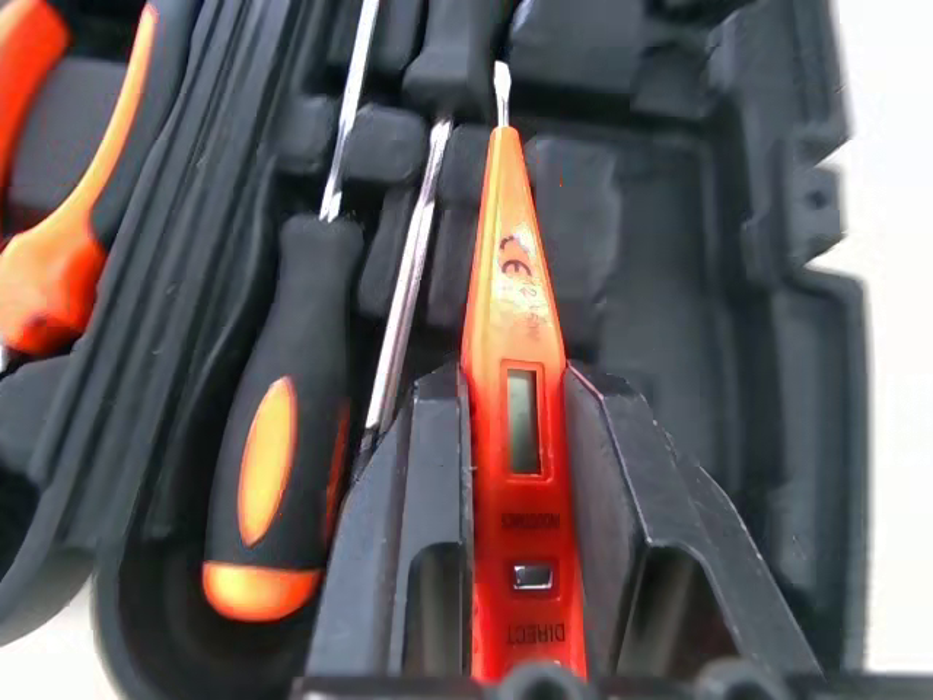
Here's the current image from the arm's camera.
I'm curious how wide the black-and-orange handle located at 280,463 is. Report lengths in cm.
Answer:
2.2cm.
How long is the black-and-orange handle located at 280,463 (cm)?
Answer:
8.3cm.
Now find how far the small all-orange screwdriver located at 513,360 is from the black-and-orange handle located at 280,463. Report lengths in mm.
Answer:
49mm.
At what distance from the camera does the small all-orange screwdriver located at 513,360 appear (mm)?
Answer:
91mm.
